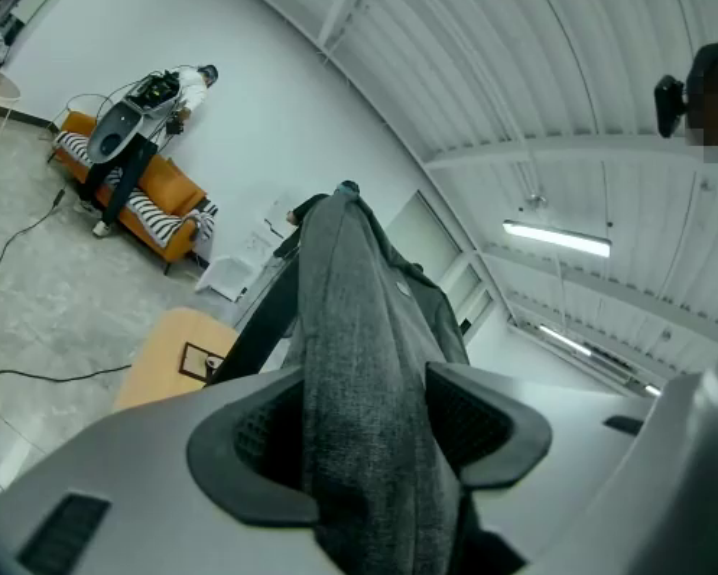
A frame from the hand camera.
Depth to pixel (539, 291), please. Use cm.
That's 287.3 cm.
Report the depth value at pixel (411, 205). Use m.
I'd say 2.575 m.
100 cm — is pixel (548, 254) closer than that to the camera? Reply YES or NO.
NO.
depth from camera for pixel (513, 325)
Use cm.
I'd estimate 420.4 cm.
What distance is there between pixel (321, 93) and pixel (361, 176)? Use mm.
Around 954 mm.
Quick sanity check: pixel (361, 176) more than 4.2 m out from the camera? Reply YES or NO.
NO.
